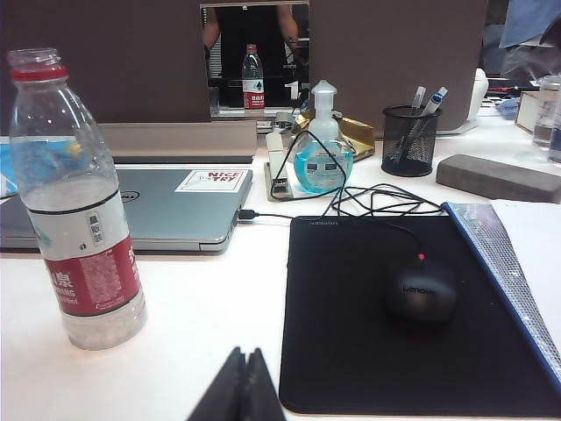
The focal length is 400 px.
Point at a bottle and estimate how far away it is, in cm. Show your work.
Location: (65, 174)
Edge pixels: (29, 49), (113, 345)
Span in the image = sqrt((113 - 29)**2 + (345 - 49)**2) = 308 px
Real span ~ 22.3 cm
Distance from the camera = focal length * real span / span in the image = 400 * 22.3 / 308 = 29.0 cm
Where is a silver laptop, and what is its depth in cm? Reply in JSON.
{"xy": [180, 210], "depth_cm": 50.8}
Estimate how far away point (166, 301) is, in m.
0.38
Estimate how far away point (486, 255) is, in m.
0.40
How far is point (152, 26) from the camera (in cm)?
74.5
